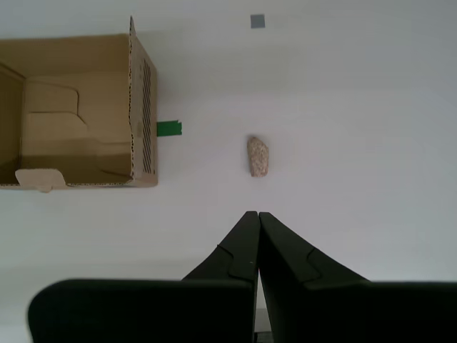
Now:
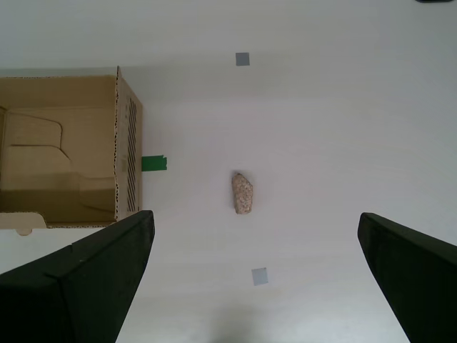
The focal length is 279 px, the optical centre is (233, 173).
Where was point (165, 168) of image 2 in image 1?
[180, 133]
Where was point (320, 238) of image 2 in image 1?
[338, 200]
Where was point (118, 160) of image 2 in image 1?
[133, 115]
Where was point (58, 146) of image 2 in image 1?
[75, 113]
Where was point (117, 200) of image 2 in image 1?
[133, 155]
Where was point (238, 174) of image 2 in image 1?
[254, 138]
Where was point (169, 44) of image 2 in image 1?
[181, 6]
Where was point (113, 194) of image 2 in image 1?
[129, 158]
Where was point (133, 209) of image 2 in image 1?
[148, 171]
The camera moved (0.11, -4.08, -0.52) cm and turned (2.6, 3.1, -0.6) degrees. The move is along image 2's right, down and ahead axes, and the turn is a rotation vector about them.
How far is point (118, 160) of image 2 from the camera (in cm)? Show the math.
Same point in image 1: (133, 115)
Lens distortion: small
Corrected for the turn = (133, 115) rotated by (-2.6, -3.1, 0.6) degrees = (117, 126)
Parallax in y = 126 - 160 = -34 px
Pixels from centre = 126 - 173 = -47 px
Depth = (focal length × move down - pixels from centre × move ahead) / parallax = (279 × (-4.08) - (-47) × (-0.52)) / (-34) = (-1138.32 - 24.44) / (-34) = -1162.76 / (-34) = 34.2 cm
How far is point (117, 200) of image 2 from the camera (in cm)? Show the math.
Same point in image 1: (133, 155)
Lens distortion: small
Corrected for the turn = (133, 155) rotated by (-2.6, -3.1, 0.6) degrees = (116, 166)
Parallax in y = 166 - 200 = -34 px
Pixels from centre = 166 - 173 = -7 px
Depth = (focal length × move down - pixels from centre × move ahead) / parallax = (279 × (-4.08) - (-7) × (-0.52)) / (-34) = (-1138.32 - 3.64) / (-34) = -1141.96 / (-34) = 33.6 cm
